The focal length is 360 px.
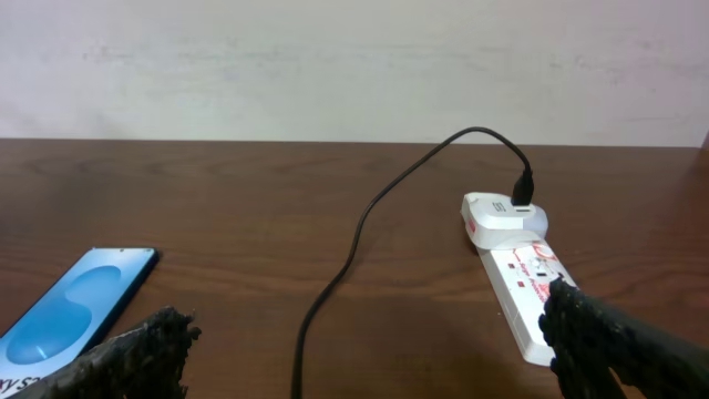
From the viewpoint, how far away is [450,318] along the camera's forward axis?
0.982ft

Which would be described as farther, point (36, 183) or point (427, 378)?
point (36, 183)

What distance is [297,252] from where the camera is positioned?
1.222ft

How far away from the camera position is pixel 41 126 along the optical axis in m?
0.62

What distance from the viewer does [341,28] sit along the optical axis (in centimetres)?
52.0

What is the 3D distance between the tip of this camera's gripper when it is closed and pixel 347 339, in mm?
203

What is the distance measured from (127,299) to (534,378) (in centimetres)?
33.4

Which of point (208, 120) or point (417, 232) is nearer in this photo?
point (417, 232)

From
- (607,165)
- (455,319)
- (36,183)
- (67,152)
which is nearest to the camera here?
(455,319)

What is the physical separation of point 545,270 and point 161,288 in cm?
34.4

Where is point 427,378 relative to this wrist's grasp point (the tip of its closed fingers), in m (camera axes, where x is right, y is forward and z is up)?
(0.054, 0.160, -0.094)

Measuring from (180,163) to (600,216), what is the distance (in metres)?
0.58

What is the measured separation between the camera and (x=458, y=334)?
0.29 m

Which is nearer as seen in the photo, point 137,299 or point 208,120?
point 137,299

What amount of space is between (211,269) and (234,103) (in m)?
0.33

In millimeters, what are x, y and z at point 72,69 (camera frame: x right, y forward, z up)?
(-448, 571, 206)

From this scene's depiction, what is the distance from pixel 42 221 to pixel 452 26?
23.04 inches

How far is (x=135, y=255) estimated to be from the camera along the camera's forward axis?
35.2 centimetres

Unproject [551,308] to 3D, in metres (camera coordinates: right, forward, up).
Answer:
(0.050, 0.090, -0.028)

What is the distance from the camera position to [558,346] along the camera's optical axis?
87 mm

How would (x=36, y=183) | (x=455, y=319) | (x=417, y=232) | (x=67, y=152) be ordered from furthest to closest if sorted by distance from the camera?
1. (x=67, y=152)
2. (x=36, y=183)
3. (x=417, y=232)
4. (x=455, y=319)

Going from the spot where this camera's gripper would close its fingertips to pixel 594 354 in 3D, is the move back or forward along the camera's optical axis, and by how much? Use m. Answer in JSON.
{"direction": "back", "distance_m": 0.020}

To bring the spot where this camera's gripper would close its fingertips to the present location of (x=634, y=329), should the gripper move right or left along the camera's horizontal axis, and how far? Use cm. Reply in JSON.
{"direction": "right", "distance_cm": 5.4}

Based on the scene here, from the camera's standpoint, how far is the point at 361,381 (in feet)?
0.83

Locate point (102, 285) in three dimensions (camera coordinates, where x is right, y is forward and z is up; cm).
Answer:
(-22.3, 31.9, -7.8)

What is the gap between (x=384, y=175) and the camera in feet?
1.69

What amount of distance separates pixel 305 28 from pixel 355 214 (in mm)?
291
